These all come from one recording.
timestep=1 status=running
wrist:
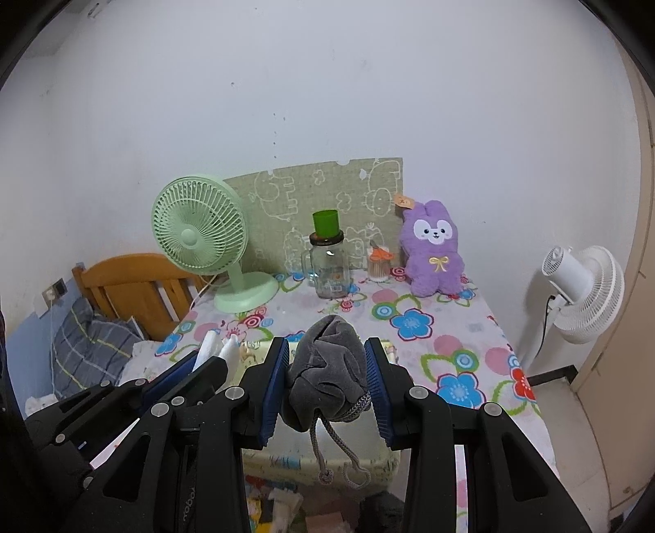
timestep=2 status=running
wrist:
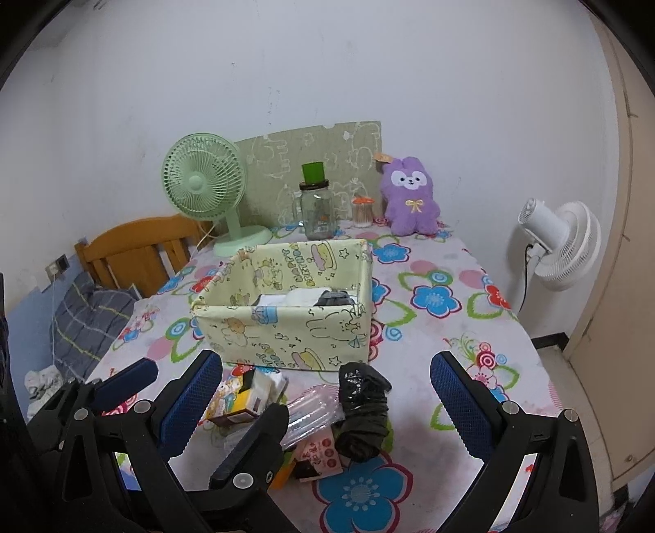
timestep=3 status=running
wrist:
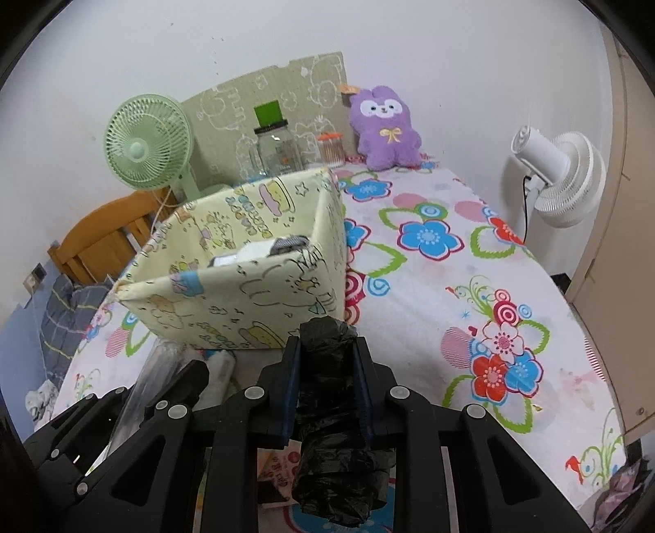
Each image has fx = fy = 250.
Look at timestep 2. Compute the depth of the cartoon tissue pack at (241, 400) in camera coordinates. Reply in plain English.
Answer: It's about 0.204 m away.
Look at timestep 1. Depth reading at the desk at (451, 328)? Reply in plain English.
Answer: Roughly 0.417 m from the viewpoint.
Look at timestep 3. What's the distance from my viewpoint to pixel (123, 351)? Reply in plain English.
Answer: The camera is 0.249 m from pixel (123, 351).
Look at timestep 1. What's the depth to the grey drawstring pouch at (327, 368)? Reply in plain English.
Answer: The depth is 0.099 m.
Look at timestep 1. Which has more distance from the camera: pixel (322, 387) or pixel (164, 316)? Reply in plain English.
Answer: Pixel (164, 316) is the more distant one.
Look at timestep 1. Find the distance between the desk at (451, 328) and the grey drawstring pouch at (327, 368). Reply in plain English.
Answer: I get 0.396 m.
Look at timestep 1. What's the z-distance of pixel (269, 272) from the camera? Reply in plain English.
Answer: 0.717 m, roughly.
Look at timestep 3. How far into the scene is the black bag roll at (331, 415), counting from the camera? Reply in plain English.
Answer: Depth: 0.104 m.
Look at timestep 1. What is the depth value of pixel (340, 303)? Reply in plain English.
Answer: Depth: 0.543 m.
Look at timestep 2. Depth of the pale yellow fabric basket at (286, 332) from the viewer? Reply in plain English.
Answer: 0.251 m or so.
